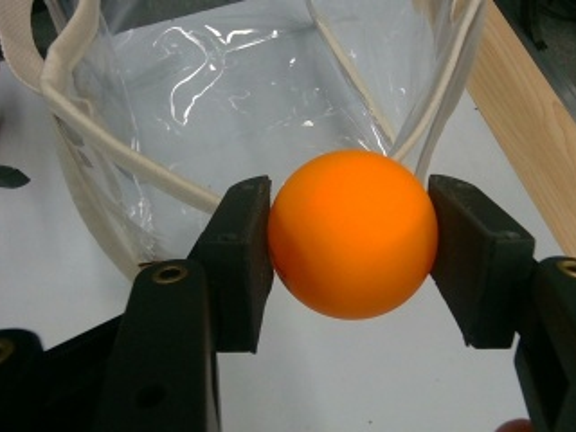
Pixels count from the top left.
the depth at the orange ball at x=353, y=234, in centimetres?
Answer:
approx. 8.9 centimetres
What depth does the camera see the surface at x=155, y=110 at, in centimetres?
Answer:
approx. 37.5 centimetres
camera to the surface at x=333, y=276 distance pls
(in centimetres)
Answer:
approx. 9.0 centimetres
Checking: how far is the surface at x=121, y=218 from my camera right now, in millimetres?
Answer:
approx. 213 millimetres
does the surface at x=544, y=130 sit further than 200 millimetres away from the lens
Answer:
yes
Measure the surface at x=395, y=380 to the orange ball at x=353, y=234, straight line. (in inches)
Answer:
approx. 9.5 inches
